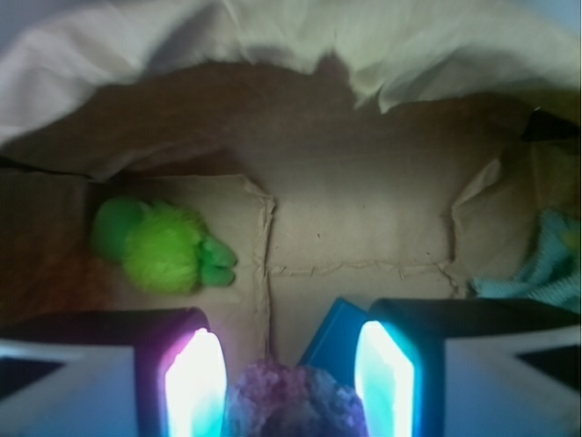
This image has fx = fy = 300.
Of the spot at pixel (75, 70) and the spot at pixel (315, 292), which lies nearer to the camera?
The spot at pixel (75, 70).
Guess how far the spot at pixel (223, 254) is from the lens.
16.3 centimeters.
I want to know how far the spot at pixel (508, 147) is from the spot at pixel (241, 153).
14.9 centimeters.
